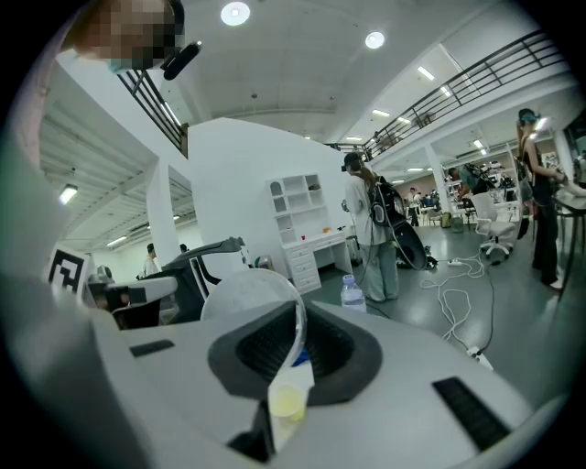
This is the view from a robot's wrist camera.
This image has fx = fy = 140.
distance from camera to the surface at 272,256:
2.39m
viewer distance to the surface at 329,186:
2.66m
camera-to-surface at 252,116 distance:
4.57m
depth reading for the surface at 372,218:
1.16m
3D dist the surface at 252,116 to the surface at 272,256:
5.89m
Euclidean distance the surface at 300,290 to the surface at 238,131:
3.13m
distance camera to the surface at 300,290:
1.95m
depth to the surface at 238,131:
2.24m
